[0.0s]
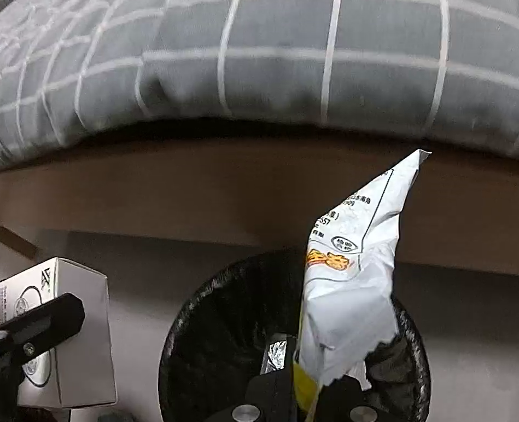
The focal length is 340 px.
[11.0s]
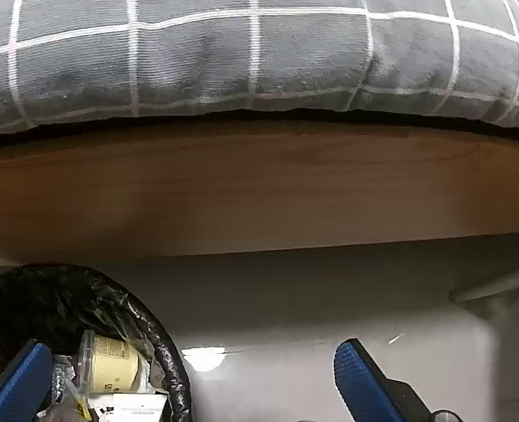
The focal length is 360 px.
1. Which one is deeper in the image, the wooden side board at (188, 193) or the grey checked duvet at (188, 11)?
The wooden side board
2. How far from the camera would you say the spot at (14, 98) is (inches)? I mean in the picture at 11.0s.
4.6 in
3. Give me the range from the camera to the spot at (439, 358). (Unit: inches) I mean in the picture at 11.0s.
22.0 in
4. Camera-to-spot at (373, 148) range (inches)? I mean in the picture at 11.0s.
8.2 in
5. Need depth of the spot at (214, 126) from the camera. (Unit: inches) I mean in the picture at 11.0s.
7.3 in
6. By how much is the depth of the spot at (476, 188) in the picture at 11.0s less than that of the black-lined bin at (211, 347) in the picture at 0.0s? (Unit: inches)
5.0 in
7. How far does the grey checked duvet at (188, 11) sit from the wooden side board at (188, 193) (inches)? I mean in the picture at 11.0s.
5.1 in
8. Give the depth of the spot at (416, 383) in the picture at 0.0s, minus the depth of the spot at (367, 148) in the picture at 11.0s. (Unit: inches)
2.0 in
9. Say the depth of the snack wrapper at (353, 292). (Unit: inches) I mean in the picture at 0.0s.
2.8 in
